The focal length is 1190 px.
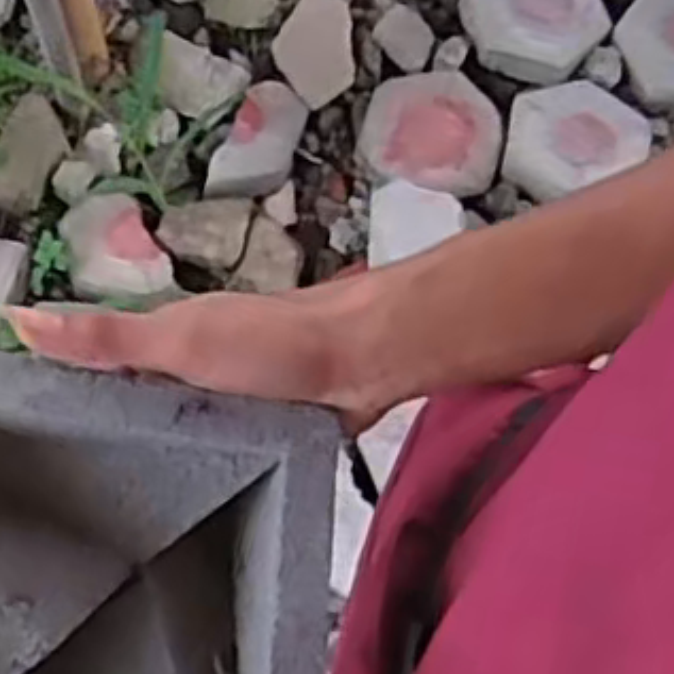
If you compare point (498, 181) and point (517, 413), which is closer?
point (517, 413)

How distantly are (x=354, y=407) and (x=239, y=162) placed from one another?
1.302m

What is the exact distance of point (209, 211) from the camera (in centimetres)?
167.7

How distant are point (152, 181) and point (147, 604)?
49.93 inches

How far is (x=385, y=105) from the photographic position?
175.5 cm

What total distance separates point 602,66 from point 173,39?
0.647 metres

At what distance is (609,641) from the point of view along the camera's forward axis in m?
0.313

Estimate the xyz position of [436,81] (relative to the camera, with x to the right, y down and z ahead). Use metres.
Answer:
(0.148, -0.382, 1.777)

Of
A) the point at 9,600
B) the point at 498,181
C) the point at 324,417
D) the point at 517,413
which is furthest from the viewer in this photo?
the point at 498,181

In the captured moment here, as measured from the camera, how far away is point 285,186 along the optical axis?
171.6 cm

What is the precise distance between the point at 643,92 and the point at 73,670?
1.551 m

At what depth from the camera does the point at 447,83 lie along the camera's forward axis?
1.778m

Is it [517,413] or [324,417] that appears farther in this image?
[517,413]

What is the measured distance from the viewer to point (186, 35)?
5.825 ft

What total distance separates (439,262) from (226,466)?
0.363 ft

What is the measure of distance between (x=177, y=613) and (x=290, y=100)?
1379mm

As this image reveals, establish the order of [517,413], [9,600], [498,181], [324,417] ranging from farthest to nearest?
[498,181], [517,413], [324,417], [9,600]

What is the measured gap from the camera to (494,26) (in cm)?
179.5

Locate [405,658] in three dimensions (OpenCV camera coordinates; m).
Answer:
(0.027, 0.131, 0.500)

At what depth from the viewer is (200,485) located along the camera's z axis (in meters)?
0.450

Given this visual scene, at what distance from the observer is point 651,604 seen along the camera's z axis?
29.6 cm

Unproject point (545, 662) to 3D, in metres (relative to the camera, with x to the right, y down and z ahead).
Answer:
(0.058, 0.091, 0.346)

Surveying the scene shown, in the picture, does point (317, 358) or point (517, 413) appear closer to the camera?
point (317, 358)
